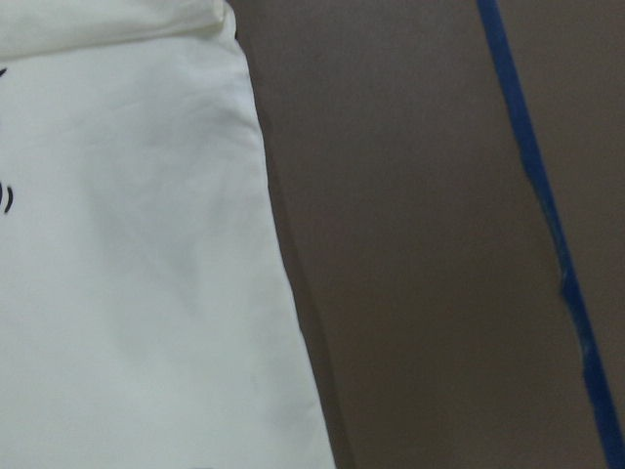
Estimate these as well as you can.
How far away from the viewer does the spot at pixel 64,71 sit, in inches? Around 10.4 inches
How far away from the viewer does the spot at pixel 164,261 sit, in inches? Around 9.7 inches
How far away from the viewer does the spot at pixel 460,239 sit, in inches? Around 9.0 inches
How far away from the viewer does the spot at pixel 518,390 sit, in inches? Around 8.6 inches
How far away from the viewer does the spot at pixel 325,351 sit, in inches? Around 9.1 inches
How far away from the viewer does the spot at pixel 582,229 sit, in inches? Around 8.8 inches
